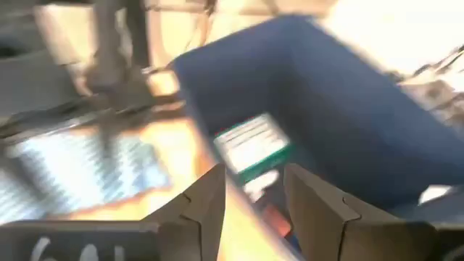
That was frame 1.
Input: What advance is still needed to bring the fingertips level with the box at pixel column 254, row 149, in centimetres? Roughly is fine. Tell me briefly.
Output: The box at pixel column 254, row 149: 39 cm.
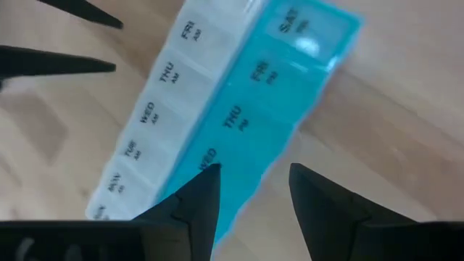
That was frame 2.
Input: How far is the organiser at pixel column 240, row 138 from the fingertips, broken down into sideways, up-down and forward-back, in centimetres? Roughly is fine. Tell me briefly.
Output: About 1 cm left, 1 cm up and 2 cm forward.
